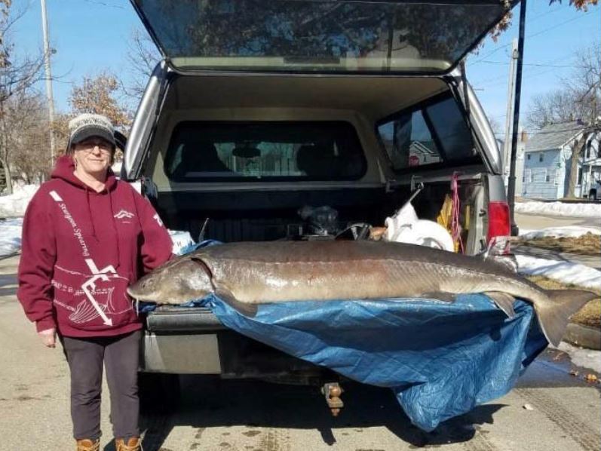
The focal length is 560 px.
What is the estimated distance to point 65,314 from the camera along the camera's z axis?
8.70 ft

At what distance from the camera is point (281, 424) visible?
367 cm

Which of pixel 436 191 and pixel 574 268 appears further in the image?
pixel 574 268

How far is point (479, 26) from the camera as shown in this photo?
10.7 ft

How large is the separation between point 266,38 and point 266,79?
0.99 metres

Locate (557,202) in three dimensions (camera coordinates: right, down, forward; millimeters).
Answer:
(14961, -1338, 32656)

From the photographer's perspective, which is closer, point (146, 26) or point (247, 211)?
point (146, 26)

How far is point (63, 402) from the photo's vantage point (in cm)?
407

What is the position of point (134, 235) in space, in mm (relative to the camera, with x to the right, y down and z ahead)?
(-835, 51, 2824)

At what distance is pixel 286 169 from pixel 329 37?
2.20m

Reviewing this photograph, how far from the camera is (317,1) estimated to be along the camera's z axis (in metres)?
3.07

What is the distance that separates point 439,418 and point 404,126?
2.75 metres

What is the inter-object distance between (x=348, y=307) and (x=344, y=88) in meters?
2.49

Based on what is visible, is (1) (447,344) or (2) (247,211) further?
(2) (247,211)

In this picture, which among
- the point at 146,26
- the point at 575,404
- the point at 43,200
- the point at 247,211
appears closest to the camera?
the point at 43,200

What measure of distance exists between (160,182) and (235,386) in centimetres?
191

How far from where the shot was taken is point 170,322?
2668 millimetres

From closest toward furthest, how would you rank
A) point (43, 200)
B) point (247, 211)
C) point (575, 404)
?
point (43, 200), point (575, 404), point (247, 211)

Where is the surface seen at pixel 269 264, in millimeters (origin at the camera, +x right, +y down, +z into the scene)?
(-155, 195, 2820)

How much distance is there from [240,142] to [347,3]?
95.5 inches

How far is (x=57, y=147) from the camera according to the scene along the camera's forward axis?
2525 centimetres

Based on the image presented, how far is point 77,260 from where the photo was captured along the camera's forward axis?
264 centimetres

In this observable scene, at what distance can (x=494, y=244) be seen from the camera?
328 centimetres
